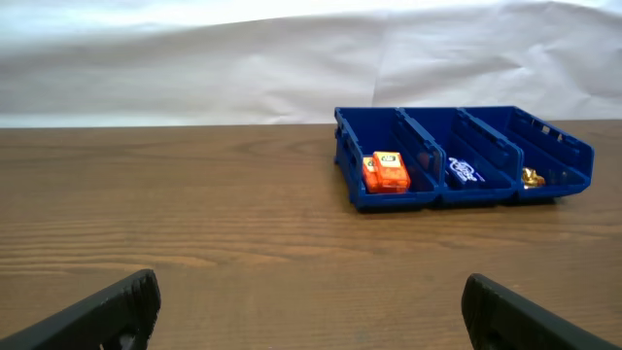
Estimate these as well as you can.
Along the tool axis, the blue tray at (496, 136) sits beyond the tool tip by thirty-two centimetres.
Centering the tool tip on the blue tray at (496, 136) calls for a sideways translation of twenty-two centimetres to the right.
